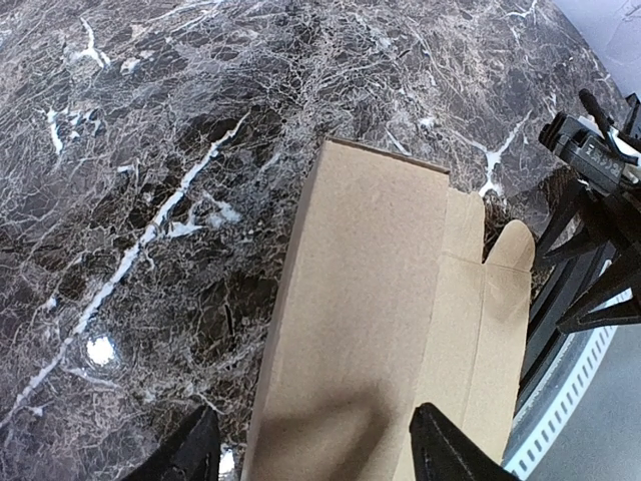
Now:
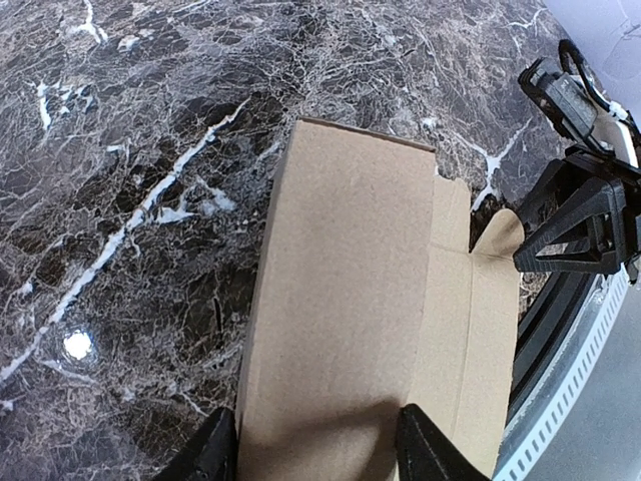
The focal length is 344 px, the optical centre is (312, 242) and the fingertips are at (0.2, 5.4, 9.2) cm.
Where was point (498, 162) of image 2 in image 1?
[498, 157]
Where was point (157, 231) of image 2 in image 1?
[169, 245]
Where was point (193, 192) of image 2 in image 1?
[201, 206]
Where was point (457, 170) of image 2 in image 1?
[456, 168]
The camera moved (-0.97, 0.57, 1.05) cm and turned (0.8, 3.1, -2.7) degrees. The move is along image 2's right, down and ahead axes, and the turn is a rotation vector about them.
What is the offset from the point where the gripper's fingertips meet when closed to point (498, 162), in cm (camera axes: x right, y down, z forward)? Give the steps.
Match in image 1: (498, 157)
Lens distortion: noticeable, but triangulation still works here
Corrected for the turn = (498, 157) rotated by (-0.8, -3.1, 2.7) degrees = (478, 172)
Disparity in x = 478 − 498 = -20 px
Pixels from centre = 478 − 312 = 166 px
Depth = (focal length × move right − pixels from centre × move ahead) / disparity = (344 × (-0.97) − 166 × 1.05) / (-20) = (-333.68 − 174.3) / (-20) = -507.98 / (-20) = 25.4 cm
Right of the camera ≈ 15.6 cm
Down from the camera ≈ -6.6 cm
Offset = (right, down, depth) − fingertips = (15.6, -6.6, 25.4) − (0.2, 5.4, 9.2) = (15.4, -12.0, 16.2) cm
Between the fingers? no
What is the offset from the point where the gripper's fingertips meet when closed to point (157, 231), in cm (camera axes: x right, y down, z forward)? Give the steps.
Match in image 1: (169, 245)
Lens distortion: small
Corrected for the turn = (169, 245) rotated by (-0.8, -3.1, 2.7) degrees = (147, 243)
Disparity in y = 243 − 231 = 12 px
Pixels from centre = 243 − 242 = 1 px
Depth = (focal length × move down − pixels from centre × move ahead) / disparity = (344 × 0.57 − 1 × 1.05) / 12 = (196.08 − 1.05) / 12 = 195.03 / 12 = 16.3 cm
Right of the camera ≈ -7.8 cm
Down from the camera ≈ -0.5 cm
Offset = (right, down, depth) − fingertips = (-7.8, -0.5, 16.3) − (0.2, 5.4, 9.2) = (-8.0, -5.9, 7.1) cm
Between the fingers? no
